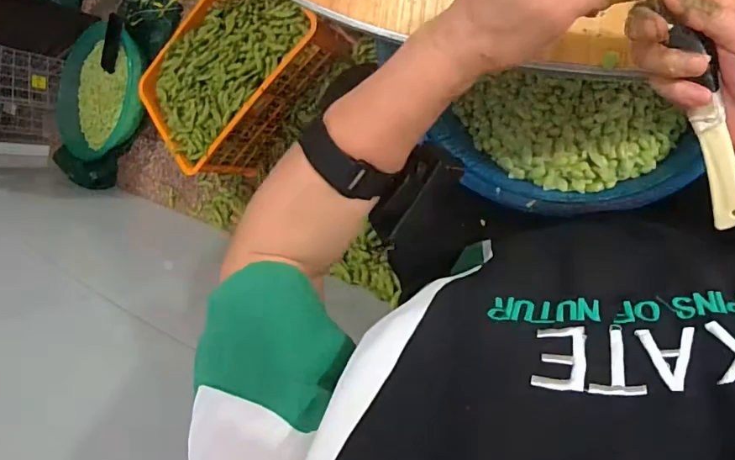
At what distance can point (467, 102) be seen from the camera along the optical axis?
1.969 feet

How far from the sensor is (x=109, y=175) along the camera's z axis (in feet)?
4.92

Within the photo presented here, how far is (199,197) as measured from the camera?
4.579 ft

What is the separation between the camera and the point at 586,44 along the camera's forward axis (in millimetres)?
325

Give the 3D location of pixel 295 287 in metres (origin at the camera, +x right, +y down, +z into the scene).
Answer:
(-0.046, 0.036, 0.325)

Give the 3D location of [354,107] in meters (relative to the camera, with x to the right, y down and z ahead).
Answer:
(-0.009, -0.071, 0.300)

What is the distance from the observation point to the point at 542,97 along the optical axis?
52.1 cm

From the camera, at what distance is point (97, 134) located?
4.564 ft

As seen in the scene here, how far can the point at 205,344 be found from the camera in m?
0.29

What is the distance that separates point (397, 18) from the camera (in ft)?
1.25

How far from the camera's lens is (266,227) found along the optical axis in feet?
1.11

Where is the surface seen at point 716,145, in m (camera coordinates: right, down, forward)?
(0.204, -0.048, 0.252)
